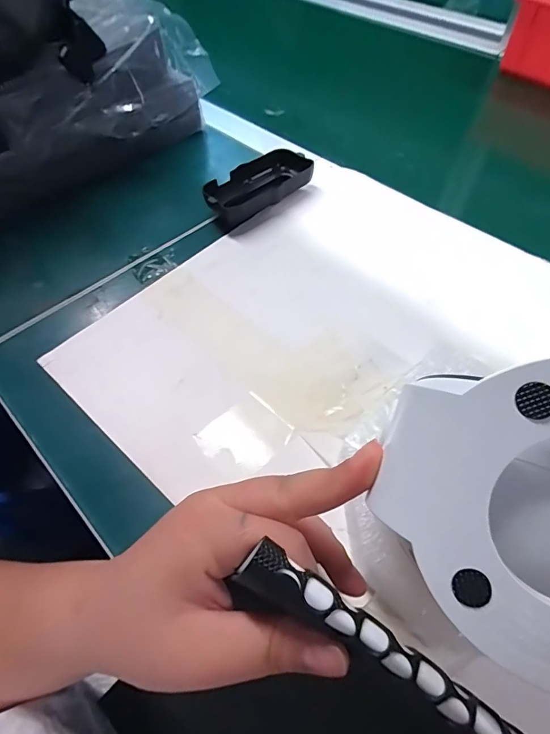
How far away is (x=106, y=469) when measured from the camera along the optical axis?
252 millimetres

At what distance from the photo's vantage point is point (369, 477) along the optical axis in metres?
0.148

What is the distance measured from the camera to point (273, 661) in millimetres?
144

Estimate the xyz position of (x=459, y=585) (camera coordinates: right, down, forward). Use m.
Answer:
(0.055, 0.065, 0.122)

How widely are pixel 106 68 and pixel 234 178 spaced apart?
14.9 cm

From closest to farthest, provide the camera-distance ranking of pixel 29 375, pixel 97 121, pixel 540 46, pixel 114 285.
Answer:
pixel 29 375, pixel 114 285, pixel 97 121, pixel 540 46

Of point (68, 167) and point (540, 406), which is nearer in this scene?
point (540, 406)

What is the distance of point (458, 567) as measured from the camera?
122 mm

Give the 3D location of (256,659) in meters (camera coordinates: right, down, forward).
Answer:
(-0.007, 0.104, 0.145)

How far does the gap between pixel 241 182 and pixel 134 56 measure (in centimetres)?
16.3

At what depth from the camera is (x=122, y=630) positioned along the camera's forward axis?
15.5 centimetres

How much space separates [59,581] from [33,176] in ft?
1.200

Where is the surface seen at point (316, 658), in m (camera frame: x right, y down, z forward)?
(0.014, 0.101, 0.142)

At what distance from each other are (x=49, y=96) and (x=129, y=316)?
0.759 feet

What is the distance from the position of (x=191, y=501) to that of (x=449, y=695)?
111 millimetres

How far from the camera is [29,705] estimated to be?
0.209 m

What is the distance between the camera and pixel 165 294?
33.5cm

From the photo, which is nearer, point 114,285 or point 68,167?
point 114,285

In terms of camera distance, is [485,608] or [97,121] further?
[97,121]

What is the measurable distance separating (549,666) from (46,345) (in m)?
0.332

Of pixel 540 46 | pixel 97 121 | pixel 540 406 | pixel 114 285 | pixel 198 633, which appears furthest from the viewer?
pixel 540 46

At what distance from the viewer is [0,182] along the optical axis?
375 mm

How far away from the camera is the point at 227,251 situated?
0.362 meters
